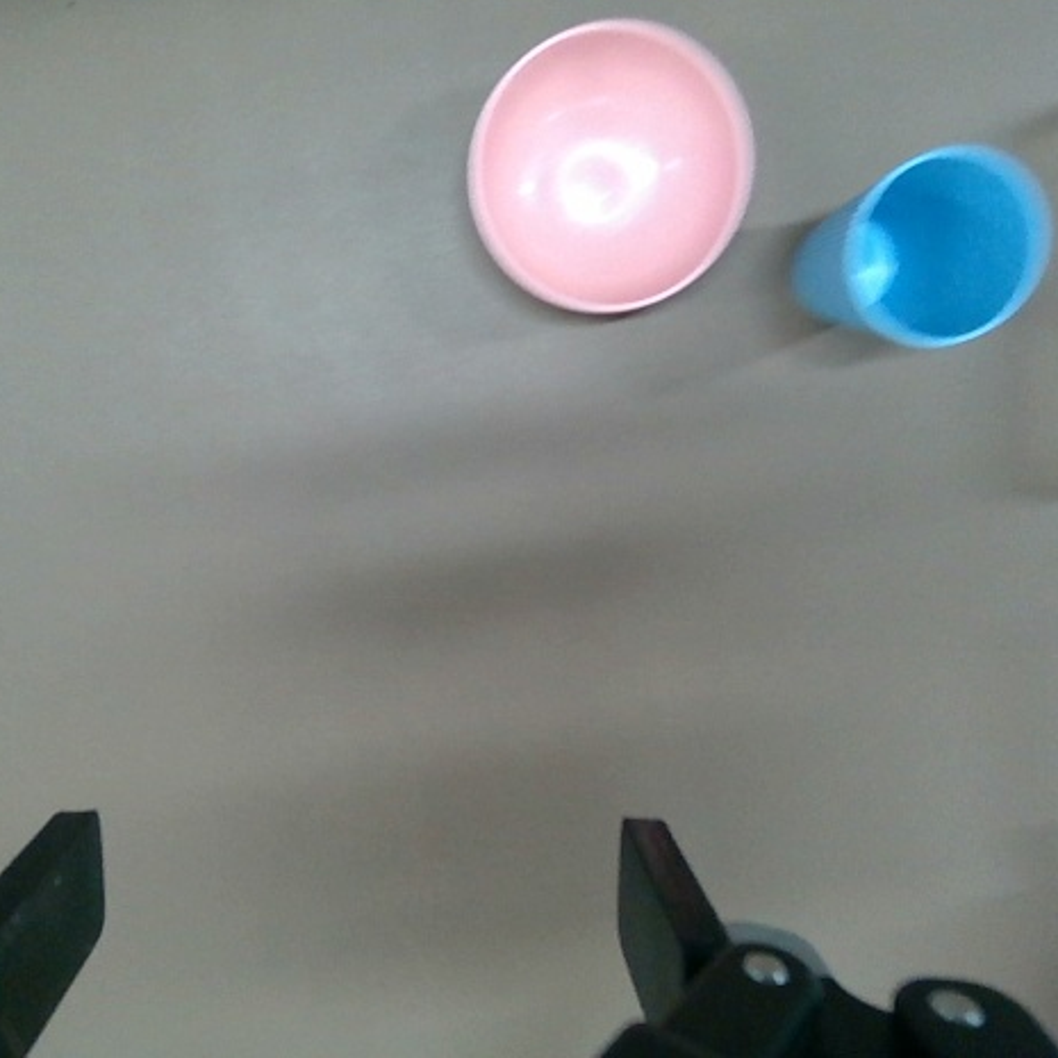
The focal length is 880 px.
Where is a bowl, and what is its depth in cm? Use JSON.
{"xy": [610, 164], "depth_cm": 46.7}
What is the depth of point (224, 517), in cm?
52.0
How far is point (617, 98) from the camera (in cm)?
45.0
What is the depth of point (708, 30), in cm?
46.5
